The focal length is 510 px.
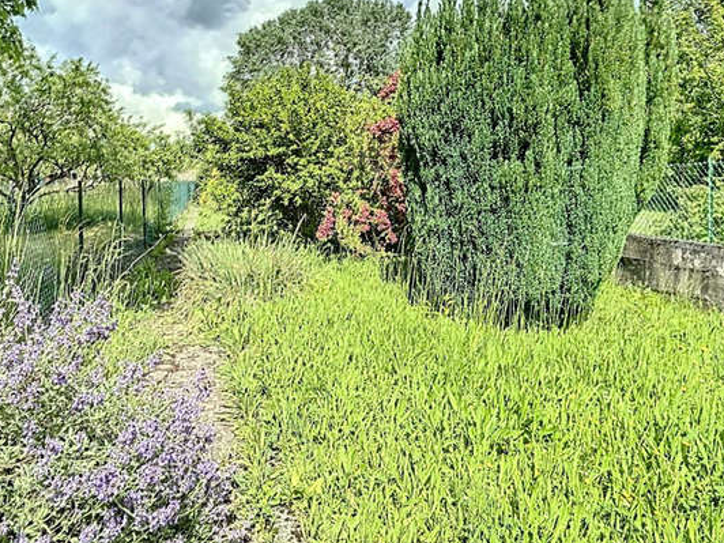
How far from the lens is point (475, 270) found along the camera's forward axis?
5.14 metres

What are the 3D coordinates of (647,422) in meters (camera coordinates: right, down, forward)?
(1.47, 0.75, 3.15)

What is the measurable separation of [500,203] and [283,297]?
2282mm

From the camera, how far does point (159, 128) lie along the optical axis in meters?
13.9

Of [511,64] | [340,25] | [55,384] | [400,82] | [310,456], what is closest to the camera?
[55,384]

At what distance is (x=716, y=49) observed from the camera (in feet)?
38.1

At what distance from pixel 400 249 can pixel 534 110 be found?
3.39 metres

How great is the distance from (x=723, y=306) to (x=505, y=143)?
10.4 feet

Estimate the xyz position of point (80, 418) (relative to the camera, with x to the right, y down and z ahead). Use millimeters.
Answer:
(-1200, 597, 2128)

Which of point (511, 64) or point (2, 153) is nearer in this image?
point (511, 64)

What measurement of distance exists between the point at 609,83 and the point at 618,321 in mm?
2183

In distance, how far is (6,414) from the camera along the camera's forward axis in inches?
79.7

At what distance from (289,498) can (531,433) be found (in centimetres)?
134

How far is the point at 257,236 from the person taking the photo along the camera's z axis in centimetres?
736

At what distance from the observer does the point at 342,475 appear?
2568 mm

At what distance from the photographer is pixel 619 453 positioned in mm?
2794

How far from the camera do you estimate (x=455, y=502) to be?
7.97 feet

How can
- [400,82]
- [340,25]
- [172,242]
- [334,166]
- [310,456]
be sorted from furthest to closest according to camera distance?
1. [340,25]
2. [172,242]
3. [334,166]
4. [400,82]
5. [310,456]

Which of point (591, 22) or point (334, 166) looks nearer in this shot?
point (591, 22)

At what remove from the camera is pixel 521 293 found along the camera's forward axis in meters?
4.95

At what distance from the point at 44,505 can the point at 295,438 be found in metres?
1.32

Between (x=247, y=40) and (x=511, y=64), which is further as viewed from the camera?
(x=247, y=40)

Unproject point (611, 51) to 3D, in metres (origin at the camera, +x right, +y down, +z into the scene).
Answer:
(2.13, -1.98, 4.56)
